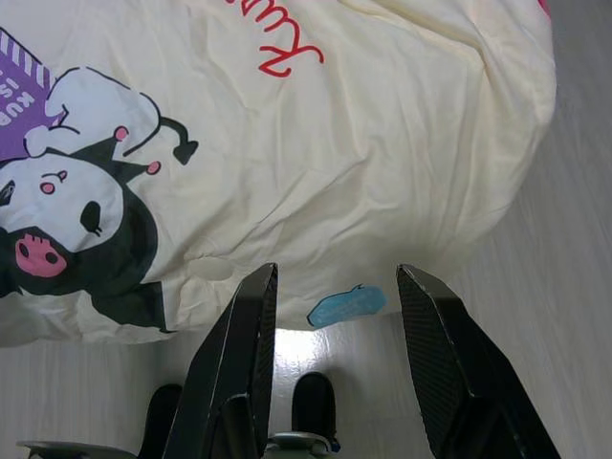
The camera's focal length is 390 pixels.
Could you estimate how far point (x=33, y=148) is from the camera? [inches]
11.0 inches
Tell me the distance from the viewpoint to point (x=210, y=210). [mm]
281 millimeters
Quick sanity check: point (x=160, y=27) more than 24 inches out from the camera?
Nope
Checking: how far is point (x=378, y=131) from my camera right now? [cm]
27.8 centimeters
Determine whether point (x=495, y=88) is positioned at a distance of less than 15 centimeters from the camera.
Nope
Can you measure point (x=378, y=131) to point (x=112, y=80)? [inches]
7.8 inches
